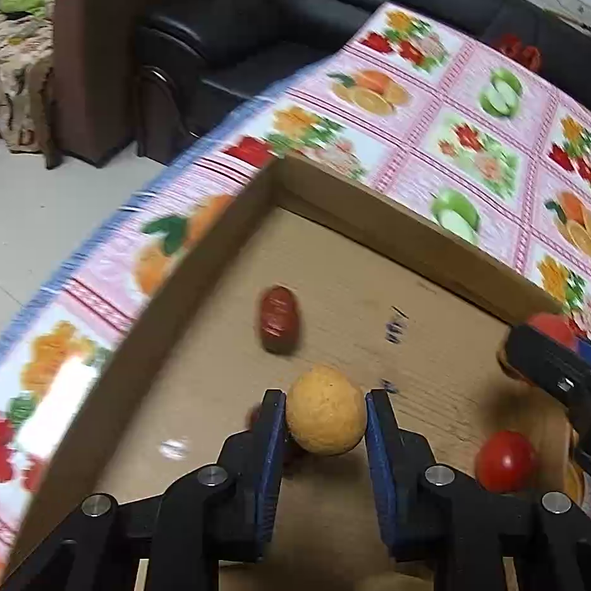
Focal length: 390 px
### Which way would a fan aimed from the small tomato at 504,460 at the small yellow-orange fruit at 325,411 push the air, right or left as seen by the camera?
left

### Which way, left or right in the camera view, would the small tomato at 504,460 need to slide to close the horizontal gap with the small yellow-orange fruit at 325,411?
left

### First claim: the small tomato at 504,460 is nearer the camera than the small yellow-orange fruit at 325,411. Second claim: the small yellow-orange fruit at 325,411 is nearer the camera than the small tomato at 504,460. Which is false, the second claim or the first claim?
the first claim

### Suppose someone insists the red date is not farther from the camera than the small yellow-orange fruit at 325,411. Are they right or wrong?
wrong

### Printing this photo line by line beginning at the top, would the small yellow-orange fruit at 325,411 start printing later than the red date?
yes

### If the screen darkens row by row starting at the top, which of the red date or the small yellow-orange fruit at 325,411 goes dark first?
the red date

